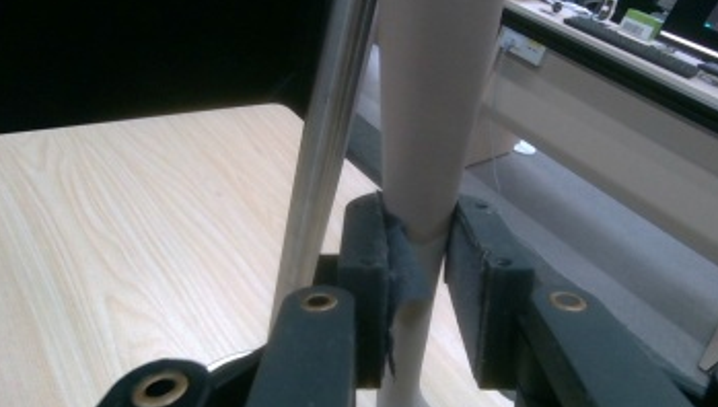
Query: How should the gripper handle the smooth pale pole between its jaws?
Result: Hold it firmly and squarely so that it doesn't slip or twist.
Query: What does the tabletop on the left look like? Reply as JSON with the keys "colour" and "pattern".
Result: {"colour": "light beige", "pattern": "wood grain"}
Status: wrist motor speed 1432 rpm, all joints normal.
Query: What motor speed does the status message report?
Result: 1432 rpm
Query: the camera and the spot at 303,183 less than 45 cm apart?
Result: Yes
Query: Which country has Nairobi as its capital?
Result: Kenya
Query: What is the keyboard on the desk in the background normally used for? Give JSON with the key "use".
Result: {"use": "typing on a computer"}
